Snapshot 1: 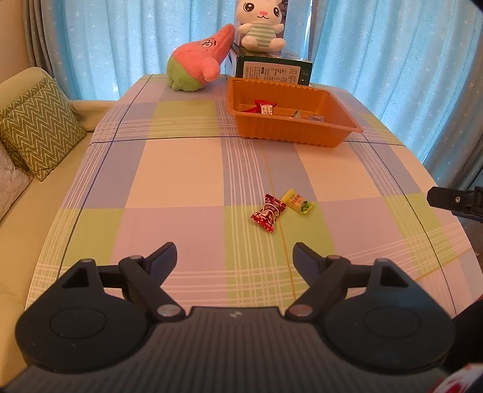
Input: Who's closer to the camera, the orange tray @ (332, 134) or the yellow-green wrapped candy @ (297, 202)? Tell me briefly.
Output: The yellow-green wrapped candy, I think.
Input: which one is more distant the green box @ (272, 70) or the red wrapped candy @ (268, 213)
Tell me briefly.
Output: Farther: the green box
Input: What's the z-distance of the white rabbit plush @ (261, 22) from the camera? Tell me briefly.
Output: Roughly 44.1 centimeters from the viewpoint.
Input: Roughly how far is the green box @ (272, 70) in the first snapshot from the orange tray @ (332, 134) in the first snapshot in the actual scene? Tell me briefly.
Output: Looks like 23.8 centimeters.
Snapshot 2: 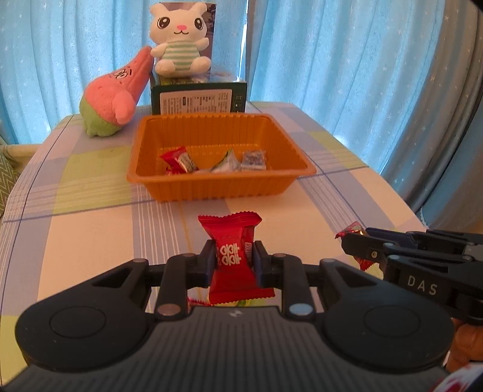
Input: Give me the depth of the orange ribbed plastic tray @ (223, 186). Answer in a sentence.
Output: The orange ribbed plastic tray @ (223, 186) sits about 32.1 centimeters away.
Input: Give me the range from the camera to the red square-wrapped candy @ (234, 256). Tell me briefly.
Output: Approximately 13.5 centimeters.
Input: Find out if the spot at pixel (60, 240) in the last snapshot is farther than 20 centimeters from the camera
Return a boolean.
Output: True
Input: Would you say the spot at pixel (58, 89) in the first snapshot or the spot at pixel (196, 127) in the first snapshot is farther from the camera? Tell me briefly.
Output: the spot at pixel (58, 89) in the first snapshot
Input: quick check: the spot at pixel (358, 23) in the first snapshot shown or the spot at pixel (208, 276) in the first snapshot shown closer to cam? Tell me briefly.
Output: The spot at pixel (208, 276) in the first snapshot shown.
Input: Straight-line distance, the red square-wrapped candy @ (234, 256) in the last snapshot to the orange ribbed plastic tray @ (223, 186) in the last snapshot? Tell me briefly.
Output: 19.3 centimeters or so.
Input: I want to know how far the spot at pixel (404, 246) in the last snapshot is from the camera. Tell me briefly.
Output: Looks like 14.6 centimeters.
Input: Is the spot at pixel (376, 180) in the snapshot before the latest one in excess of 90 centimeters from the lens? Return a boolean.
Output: False
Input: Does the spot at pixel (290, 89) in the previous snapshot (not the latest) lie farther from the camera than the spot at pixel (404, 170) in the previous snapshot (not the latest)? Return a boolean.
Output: True
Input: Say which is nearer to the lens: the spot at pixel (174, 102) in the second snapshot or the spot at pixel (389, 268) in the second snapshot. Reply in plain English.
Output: Going with the spot at pixel (389, 268) in the second snapshot.
